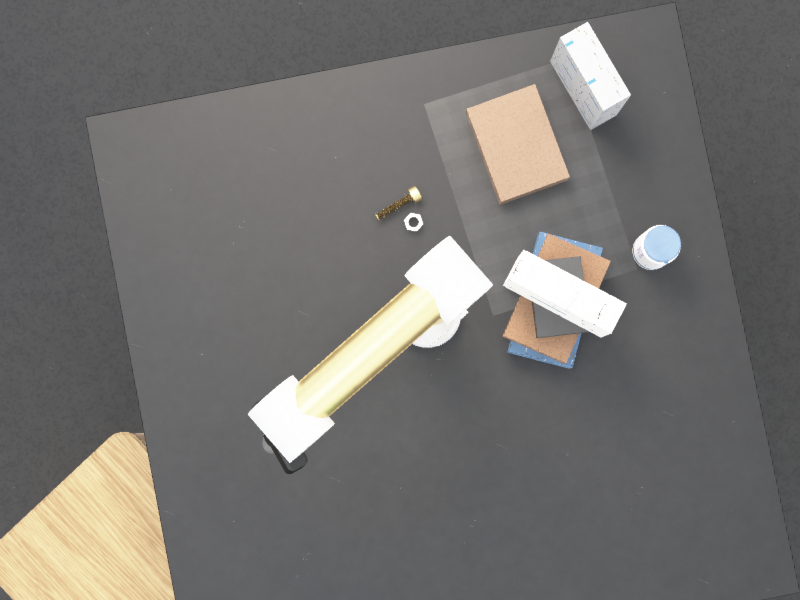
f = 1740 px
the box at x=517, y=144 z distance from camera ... 330 cm
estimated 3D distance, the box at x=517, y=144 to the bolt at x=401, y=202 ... 25 cm
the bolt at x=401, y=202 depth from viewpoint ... 332 cm
